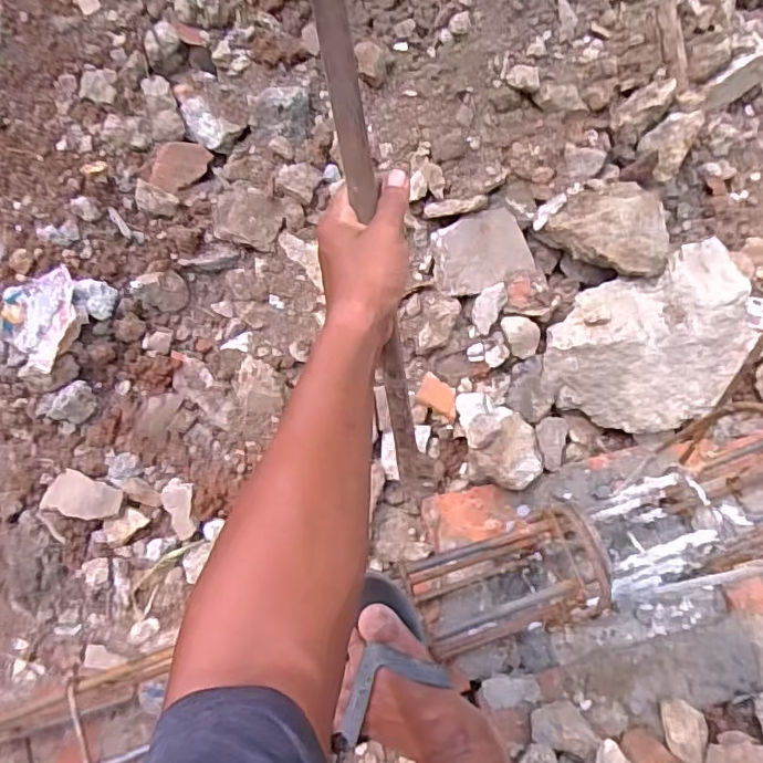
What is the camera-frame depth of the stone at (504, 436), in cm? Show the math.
Edge pixels: (484, 393), (484, 479)
True size across the view ≈ 11.4 cm
Apparent size = 479 - 393 = 86 px
Focal length ≈ 620 px
Depth = focal length × true size / apparent size = 620 × 11.4 / 86 = 82.2 cm
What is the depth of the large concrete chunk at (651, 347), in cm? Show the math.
Edge pixels: (545, 383), (750, 287)
True size across the view ≈ 30.7 cm
Apparent size = √((750 - 545)² + (383 - 287)²) = 226 px
Depth = focal length × true size / apparent size = 620 × 30.7 / 226 = 84.2 cm
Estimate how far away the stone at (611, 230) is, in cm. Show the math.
Edge pixels: (536, 232), (668, 232)
True size across the view ≈ 17.4 cm
Apparent size = 668 - 536 = 132 px
Depth = focal length × true size / apparent size = 620 × 17.4 / 132 = 81.7 cm
